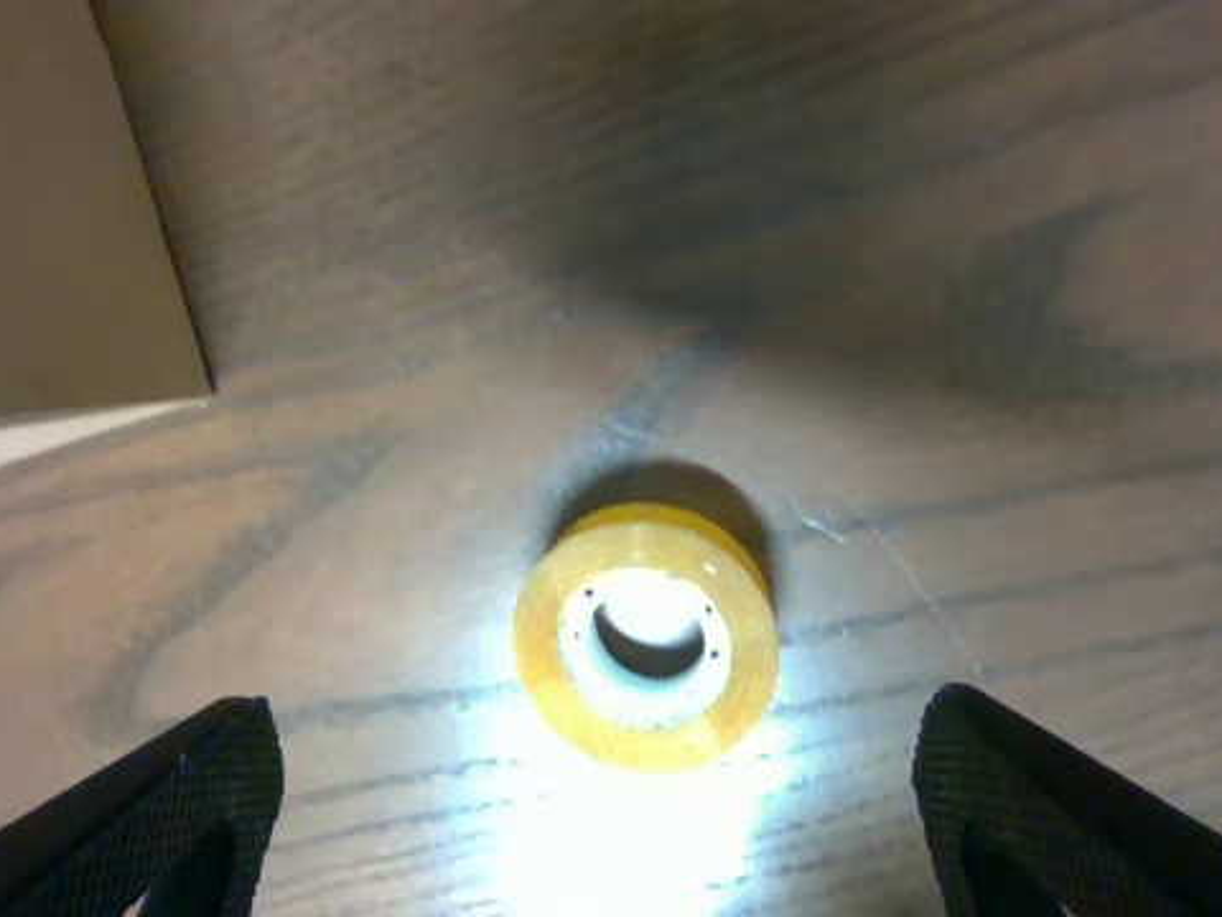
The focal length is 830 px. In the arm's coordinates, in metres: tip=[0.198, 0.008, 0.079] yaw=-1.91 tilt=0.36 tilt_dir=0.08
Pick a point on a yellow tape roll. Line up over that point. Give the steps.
Yellow tape roll: pixel (645, 556)
Where the gripper would land: (649, 583)
Offset right in the picture ≈ 0.000 m
Offset up in the picture ≈ 0.006 m
Picture right, in the arm's axes = (cos(yaw), sin(yaw)) = (cos(-1.91), sin(-1.91)) = (-0.333, -0.943)
Picture up, in the arm's axes = (-sin(yaw), cos(yaw)) = (0.943, -0.333)
Move = offset right · picture right + offset up · picture up = 0.000 · (-0.333, -0.943) + 0.006 · (0.943, -0.333) = (0.006, -0.002) m
Target = tip + move = (0.198, 0.008) + (0.006, -0.002) = (0.204, 0.006) m
Distance to move = √(0.006² + (-0.002)²) = 0.006 m
Already lined up (within 0.02 m)? 0.006 < 0.02, so yes
